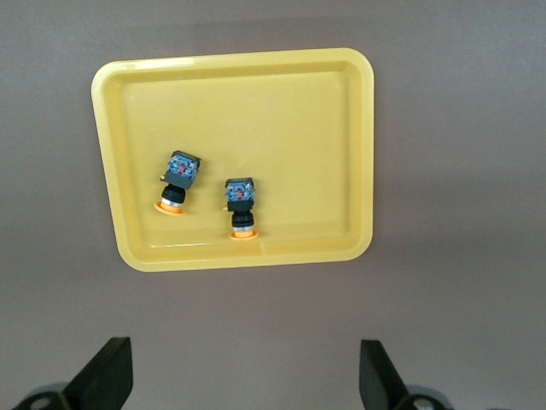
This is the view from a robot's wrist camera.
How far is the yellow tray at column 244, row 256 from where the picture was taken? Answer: 51.4 centimetres
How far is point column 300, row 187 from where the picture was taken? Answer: 51.6 centimetres
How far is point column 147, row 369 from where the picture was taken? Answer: 58.7 centimetres
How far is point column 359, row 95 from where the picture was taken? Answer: 46.7 centimetres
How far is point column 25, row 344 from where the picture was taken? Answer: 57.4 centimetres
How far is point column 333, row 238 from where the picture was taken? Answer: 53.2 centimetres
